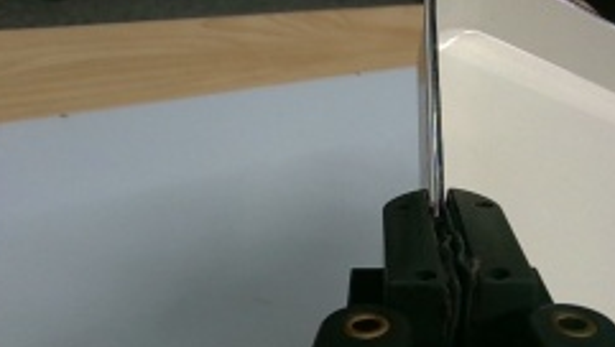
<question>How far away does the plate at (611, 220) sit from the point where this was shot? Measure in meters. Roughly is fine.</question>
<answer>Around 0.19 meters.</answer>
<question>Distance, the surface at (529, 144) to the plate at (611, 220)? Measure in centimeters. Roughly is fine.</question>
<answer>Around 4 centimeters.</answer>
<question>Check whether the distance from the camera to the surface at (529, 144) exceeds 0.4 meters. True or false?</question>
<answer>False.</answer>
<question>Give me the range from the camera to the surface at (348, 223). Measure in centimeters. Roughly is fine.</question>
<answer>Around 33 centimeters.</answer>
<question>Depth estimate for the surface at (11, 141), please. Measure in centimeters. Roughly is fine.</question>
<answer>Around 31 centimeters.</answer>
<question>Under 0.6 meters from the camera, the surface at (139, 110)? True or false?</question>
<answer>True.</answer>
